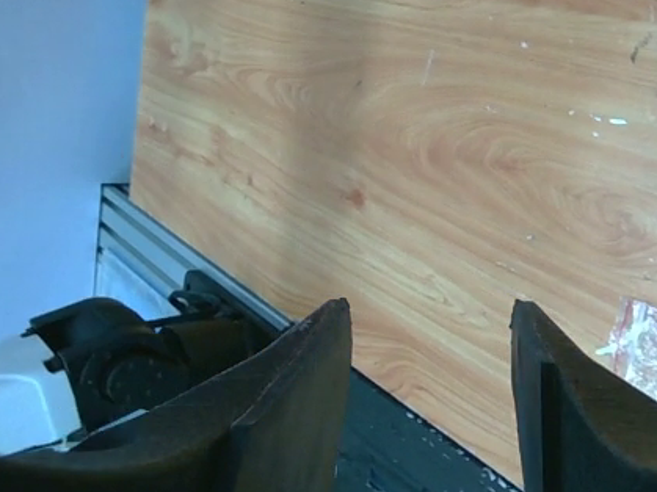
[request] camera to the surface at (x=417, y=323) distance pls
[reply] 42.4 cm
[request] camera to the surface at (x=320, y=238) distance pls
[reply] 49.5 cm
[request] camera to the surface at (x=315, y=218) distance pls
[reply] 49.7 cm
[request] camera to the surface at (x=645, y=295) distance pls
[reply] 30.0 cm
